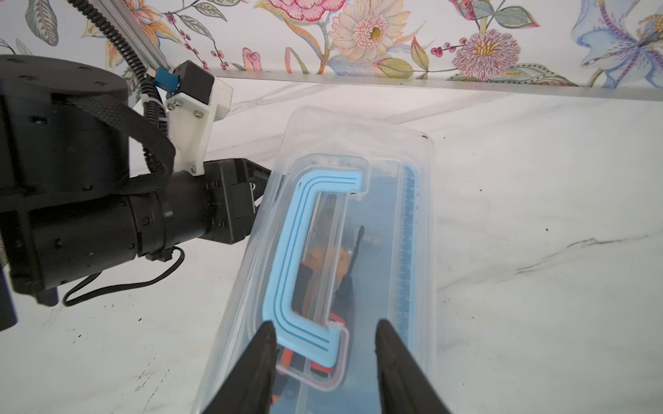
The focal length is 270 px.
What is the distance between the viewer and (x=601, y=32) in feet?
1.150

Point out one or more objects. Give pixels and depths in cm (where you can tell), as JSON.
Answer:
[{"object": "blue handle", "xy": [282, 249]}, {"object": "table", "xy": [568, 208], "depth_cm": 32.5}, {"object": "lid", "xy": [363, 134]}]

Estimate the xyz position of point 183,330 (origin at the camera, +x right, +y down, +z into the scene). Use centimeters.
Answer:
(-18.6, 14.3, 33.5)

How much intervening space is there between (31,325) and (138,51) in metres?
0.552

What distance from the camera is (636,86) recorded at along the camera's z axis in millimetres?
397

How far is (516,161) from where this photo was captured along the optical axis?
0.361m

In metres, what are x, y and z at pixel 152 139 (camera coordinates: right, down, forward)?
(-0.102, -0.036, 0.145)

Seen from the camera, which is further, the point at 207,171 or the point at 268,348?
the point at 207,171

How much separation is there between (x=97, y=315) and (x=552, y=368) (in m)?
0.536

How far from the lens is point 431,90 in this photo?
442 millimetres

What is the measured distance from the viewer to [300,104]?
0.482 m

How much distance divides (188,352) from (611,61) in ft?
2.216

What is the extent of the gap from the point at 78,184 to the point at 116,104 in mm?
44

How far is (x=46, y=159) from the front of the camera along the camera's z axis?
0.392 ft

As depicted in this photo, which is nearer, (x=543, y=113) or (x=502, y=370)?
(x=502, y=370)

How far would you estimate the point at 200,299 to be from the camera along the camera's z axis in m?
0.349

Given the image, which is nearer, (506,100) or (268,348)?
(268,348)

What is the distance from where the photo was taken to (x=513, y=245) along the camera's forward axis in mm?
317
